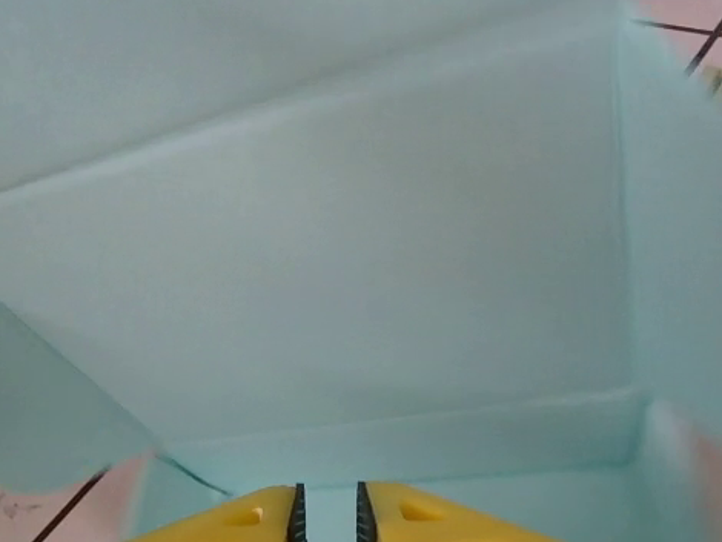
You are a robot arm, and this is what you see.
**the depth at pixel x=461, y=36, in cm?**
8.9

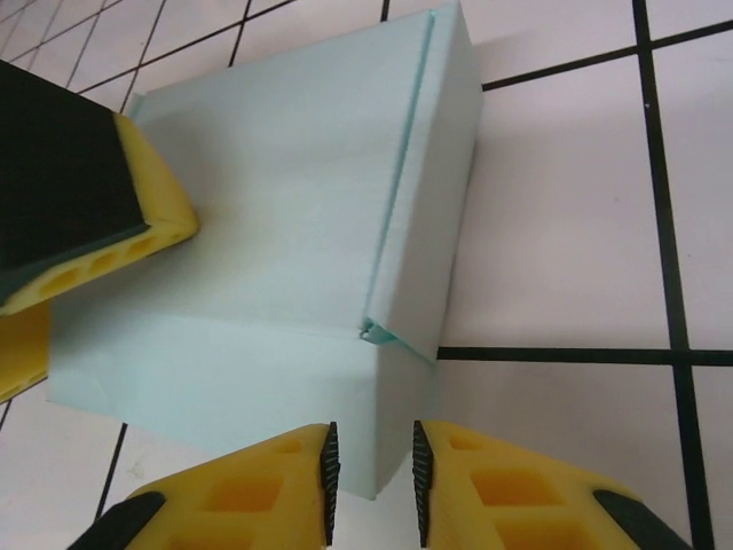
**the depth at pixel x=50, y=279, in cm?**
10.1

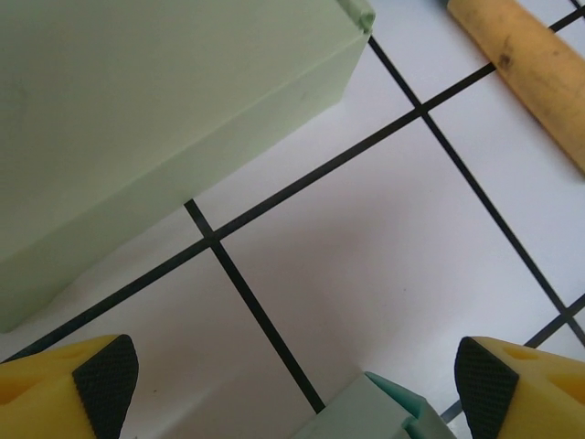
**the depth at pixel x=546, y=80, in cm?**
13.8

